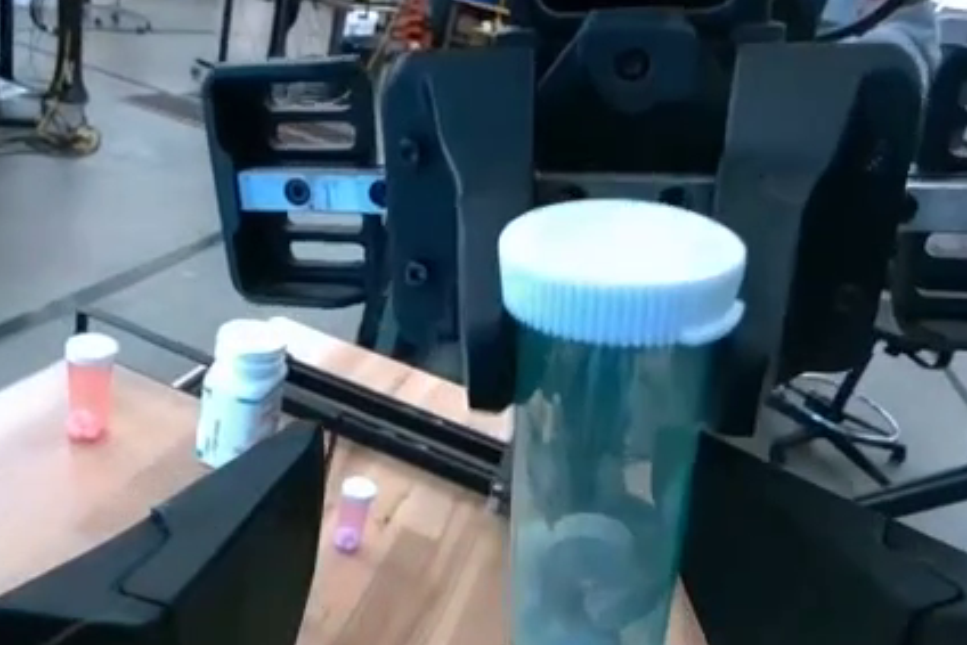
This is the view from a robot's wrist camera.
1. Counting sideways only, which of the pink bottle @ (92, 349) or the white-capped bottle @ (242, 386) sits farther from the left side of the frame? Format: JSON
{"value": "the white-capped bottle"}
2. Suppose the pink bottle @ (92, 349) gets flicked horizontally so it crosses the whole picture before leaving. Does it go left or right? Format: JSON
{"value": "right"}
